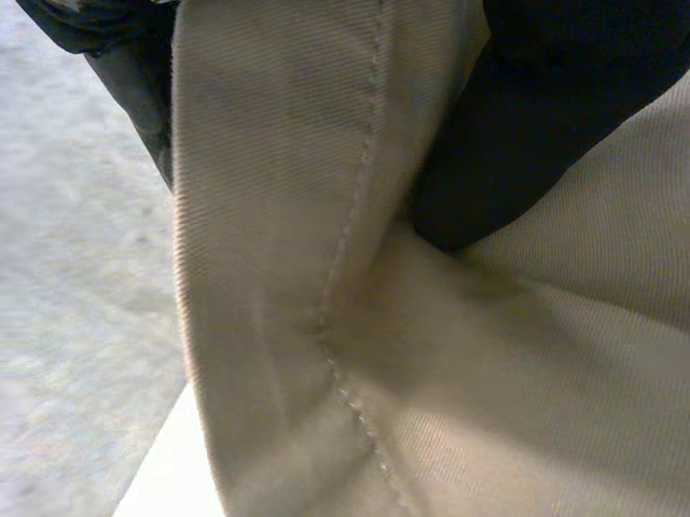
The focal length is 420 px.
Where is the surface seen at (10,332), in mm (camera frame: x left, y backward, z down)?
(382, -477, 80)

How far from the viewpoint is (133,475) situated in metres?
0.529

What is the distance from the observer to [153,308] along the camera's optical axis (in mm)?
566

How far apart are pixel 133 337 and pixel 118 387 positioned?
0.063m

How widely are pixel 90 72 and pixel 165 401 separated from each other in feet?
1.469

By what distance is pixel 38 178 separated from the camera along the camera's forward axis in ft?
1.669

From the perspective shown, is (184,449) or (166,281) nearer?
(184,449)

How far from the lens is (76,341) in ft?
1.679

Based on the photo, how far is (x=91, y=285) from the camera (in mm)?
527

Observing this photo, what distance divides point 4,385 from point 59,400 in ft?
0.187

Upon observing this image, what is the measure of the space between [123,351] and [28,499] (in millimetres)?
179

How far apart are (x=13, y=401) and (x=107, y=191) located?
0.882 ft

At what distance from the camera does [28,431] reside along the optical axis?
47.6 cm

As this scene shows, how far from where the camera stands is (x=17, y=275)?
1.597 ft

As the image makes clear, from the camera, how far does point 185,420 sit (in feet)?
1.650

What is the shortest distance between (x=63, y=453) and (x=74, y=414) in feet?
0.147

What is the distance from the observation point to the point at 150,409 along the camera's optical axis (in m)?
0.549

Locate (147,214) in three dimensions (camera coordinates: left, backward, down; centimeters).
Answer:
(27.1, -57.5, -6.5)

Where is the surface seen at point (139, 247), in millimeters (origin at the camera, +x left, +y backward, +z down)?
(277, -565, -20)
